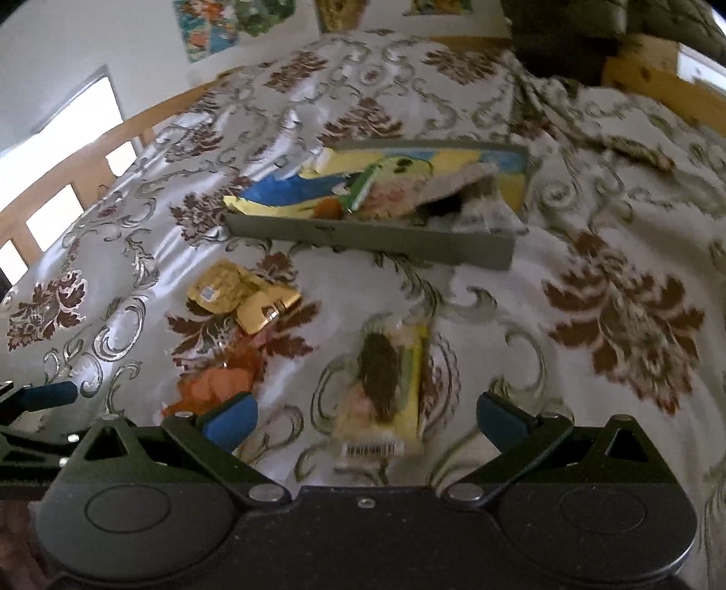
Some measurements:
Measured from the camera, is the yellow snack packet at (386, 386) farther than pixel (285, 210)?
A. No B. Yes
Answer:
A
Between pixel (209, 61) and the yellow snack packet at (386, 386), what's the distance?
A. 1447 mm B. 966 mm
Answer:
A
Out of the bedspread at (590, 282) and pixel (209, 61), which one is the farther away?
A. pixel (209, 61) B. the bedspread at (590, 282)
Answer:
A
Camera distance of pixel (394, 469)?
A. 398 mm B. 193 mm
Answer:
B
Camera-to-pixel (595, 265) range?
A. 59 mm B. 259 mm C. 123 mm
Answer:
B
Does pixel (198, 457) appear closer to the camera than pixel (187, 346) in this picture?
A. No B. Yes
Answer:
B
